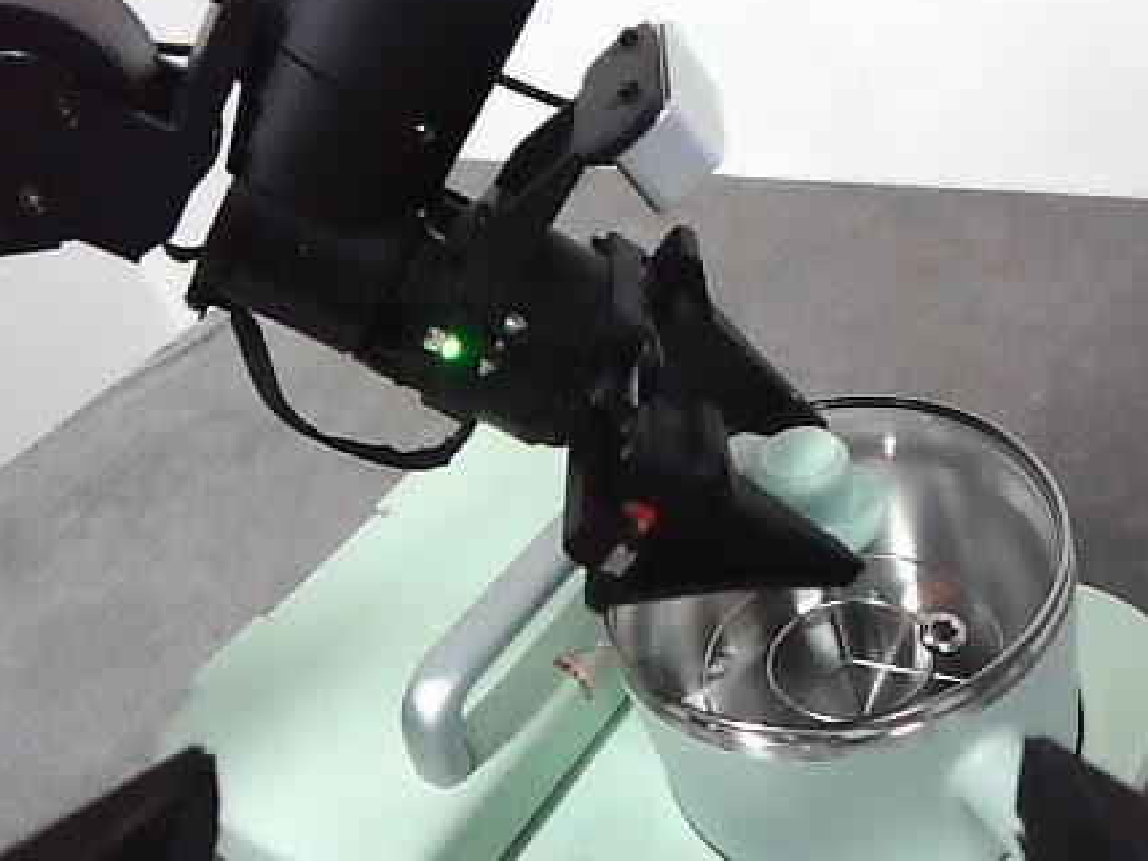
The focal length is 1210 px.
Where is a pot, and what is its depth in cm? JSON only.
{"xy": [838, 730], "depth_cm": 34.4}
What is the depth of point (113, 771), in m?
0.628
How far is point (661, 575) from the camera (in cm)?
35.1
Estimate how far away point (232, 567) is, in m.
0.734
